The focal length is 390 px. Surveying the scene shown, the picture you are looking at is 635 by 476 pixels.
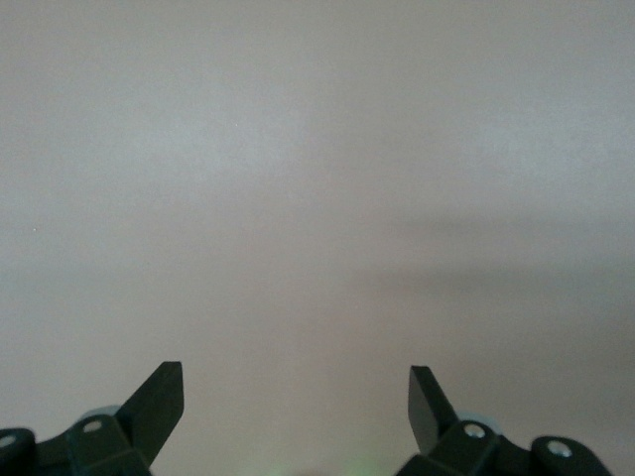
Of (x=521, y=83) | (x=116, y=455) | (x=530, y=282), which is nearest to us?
(x=116, y=455)

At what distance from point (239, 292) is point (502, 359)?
456 millimetres

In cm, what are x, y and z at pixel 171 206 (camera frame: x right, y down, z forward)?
(-24.4, -5.8, 62.7)

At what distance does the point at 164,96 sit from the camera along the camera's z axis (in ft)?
1.973

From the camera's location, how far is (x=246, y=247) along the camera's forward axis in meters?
0.632

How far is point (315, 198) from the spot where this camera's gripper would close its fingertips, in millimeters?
471

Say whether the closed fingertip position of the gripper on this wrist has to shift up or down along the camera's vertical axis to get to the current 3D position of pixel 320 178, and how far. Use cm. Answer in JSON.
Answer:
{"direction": "up", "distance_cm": 16.3}

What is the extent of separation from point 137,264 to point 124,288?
0.160 feet

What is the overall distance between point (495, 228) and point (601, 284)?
0.651 feet

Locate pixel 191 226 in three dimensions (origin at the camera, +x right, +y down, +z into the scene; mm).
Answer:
(-211, -26, 631)

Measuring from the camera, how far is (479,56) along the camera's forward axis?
1.888ft

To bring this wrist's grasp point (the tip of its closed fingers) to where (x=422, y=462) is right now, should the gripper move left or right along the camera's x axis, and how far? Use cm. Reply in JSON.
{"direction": "right", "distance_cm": 3.3}

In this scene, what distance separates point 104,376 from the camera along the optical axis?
67.6cm

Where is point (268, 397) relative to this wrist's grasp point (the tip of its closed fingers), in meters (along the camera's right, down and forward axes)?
(-0.081, 0.209, 0.506)

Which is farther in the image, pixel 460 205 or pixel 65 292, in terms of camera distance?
pixel 65 292

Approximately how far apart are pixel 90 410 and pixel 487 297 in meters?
0.723

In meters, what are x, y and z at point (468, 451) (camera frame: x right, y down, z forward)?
(0.038, 0.053, 0.097)

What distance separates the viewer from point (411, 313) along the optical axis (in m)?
0.638

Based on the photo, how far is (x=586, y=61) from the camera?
1.874 feet

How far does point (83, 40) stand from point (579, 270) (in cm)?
86.7

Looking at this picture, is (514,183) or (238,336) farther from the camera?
(238,336)

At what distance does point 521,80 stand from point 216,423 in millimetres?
759

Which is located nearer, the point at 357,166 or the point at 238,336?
the point at 357,166

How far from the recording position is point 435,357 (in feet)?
2.125

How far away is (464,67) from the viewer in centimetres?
57.9

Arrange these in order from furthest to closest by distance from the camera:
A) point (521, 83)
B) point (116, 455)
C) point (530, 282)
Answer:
point (530, 282) → point (521, 83) → point (116, 455)

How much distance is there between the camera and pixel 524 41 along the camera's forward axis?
1.870ft
